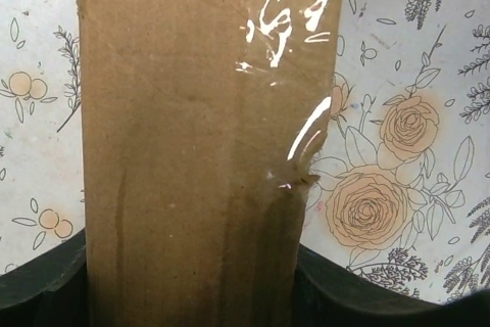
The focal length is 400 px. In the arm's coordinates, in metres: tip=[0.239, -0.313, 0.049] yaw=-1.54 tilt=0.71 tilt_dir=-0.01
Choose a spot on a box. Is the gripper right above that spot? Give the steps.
Box: pixel (209, 29)
Going straight down, the gripper lands at: (187, 219)
Offset right in the image ≈ 0.003 m
Offset up in the image ≈ 0.057 m
Image right, in the arm's axes = (cos(yaw), sin(yaw)) = (cos(-1.54), sin(-1.54)) = (0.031, -1.000)
Image up, in the arm's axes = (-sin(yaw), cos(yaw)) = (1.000, 0.031)
Move = offset right * image right + offset up * image up = 0.003 * (0.031, -1.000) + 0.057 * (1.000, 0.031) = (0.057, -0.001) m
Target = tip + move = (0.239, -0.313) + (0.057, -0.001) = (0.296, -0.314) m
Length of the move = sqrt(0.057^2 + (-0.001)^2) = 0.057 m
Lined up (within 0.02 m)? 0.057 >= 0.02, so no
